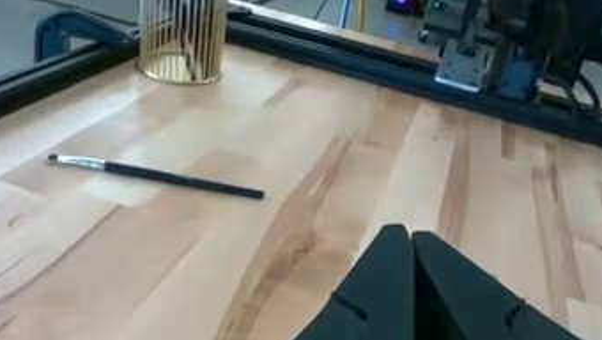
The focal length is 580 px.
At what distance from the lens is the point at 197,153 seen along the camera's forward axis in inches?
16.84

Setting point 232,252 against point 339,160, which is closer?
point 232,252

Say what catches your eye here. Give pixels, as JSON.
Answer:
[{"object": "clear cup", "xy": [185, 16]}]

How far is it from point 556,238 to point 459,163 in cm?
10.8

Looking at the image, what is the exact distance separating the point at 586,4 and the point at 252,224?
67.4 cm

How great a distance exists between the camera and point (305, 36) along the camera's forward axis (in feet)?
2.190

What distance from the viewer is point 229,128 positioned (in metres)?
0.470

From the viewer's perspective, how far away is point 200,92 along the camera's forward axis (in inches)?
20.46

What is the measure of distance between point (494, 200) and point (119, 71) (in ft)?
1.139

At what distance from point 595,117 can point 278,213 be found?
380mm

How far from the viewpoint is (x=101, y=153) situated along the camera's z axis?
40.8 centimetres

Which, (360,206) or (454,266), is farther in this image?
(360,206)

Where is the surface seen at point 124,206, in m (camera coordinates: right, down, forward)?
(-0.105, 0.022, 0.359)

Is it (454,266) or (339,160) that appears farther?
(339,160)

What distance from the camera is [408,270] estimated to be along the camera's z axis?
0.276ft

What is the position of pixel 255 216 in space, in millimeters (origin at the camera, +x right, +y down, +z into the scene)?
(-28, 30, 370)

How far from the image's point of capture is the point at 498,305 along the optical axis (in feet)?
0.236

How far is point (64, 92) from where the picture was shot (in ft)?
1.581
